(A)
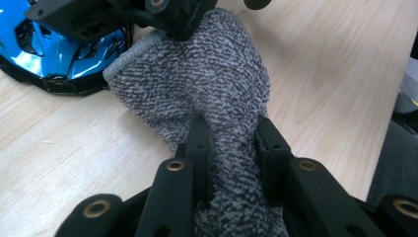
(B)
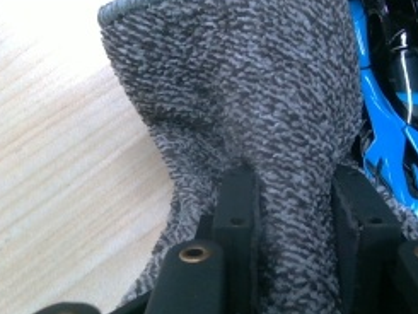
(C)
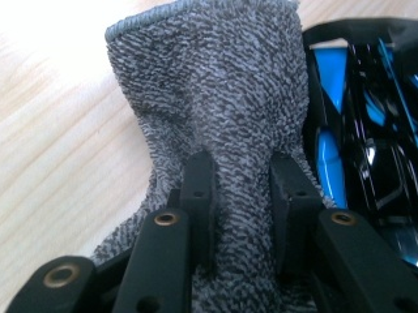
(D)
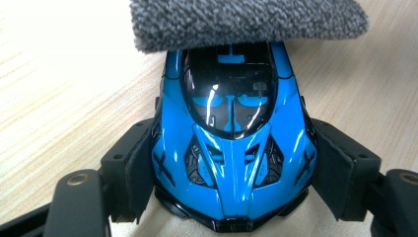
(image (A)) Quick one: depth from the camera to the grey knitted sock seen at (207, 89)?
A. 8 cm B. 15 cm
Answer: A. 8 cm
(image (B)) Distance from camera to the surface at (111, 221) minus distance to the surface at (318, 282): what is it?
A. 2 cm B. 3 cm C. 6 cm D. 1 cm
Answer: C. 6 cm
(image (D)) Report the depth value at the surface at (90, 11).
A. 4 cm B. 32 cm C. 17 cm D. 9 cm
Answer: C. 17 cm
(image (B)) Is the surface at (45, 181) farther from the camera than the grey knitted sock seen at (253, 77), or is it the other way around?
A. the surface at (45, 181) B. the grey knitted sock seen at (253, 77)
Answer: A. the surface at (45, 181)
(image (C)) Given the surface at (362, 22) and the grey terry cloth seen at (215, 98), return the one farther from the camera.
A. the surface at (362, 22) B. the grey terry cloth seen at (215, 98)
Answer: A. the surface at (362, 22)
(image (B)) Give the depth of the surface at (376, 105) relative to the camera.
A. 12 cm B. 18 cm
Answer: A. 12 cm
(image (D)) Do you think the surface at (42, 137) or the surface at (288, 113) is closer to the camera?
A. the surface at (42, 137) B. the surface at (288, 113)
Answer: B. the surface at (288, 113)
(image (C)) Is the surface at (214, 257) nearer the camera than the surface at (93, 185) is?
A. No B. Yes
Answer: B. Yes
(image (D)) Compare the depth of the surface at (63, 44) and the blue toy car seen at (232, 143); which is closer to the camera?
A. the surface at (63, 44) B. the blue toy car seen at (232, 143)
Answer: B. the blue toy car seen at (232, 143)
